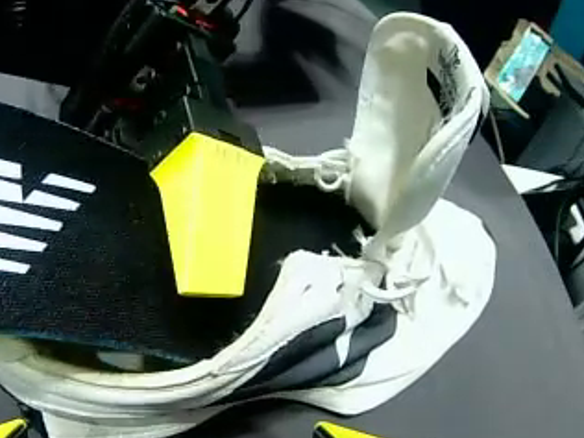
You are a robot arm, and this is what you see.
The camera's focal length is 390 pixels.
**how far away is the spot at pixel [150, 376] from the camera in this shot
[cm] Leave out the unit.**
10.6

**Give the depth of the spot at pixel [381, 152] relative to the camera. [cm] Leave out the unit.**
15.8

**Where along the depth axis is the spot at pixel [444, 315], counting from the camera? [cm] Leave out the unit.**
18.4

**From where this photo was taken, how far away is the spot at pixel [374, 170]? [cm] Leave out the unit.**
16.1

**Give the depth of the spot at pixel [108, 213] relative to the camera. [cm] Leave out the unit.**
8.7

